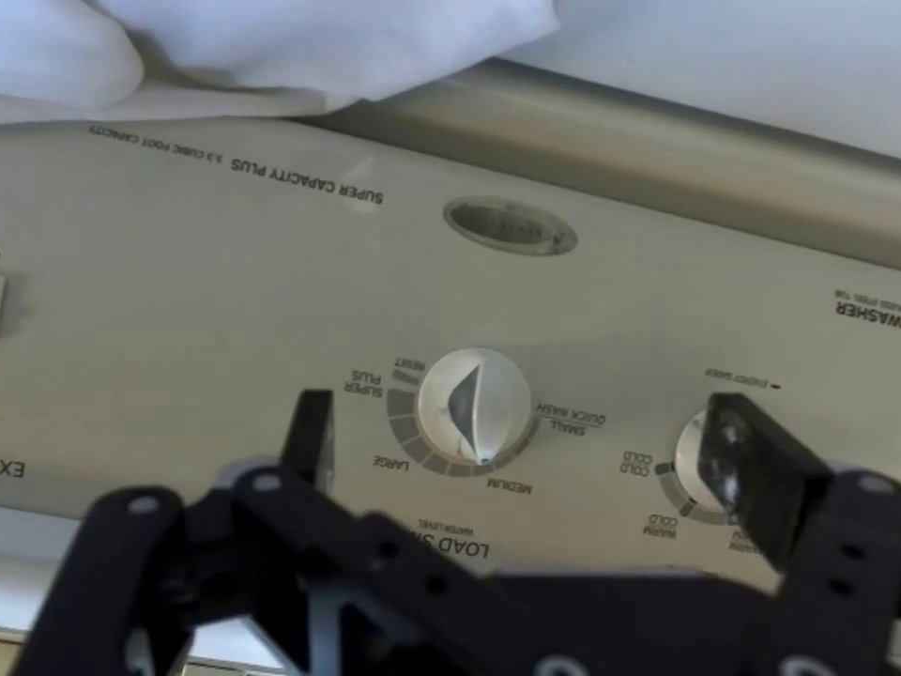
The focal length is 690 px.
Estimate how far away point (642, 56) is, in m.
0.23
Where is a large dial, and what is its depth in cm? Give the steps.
Position in the image: (474, 392)
Opposite edges: (425, 437), (521, 373)
Apparent size = √((521 − 425)² + (437 − 373)²) = 115 px
Actual size ≈ 4.0 cm
Distance from the camera = focal length × actual size ÷ apparent size = 690 × 4.0 ÷ 115 = 24.0 cm
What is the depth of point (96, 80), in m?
0.21
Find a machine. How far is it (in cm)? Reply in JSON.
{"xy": [527, 256], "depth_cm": 24.8}
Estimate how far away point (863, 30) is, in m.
0.21
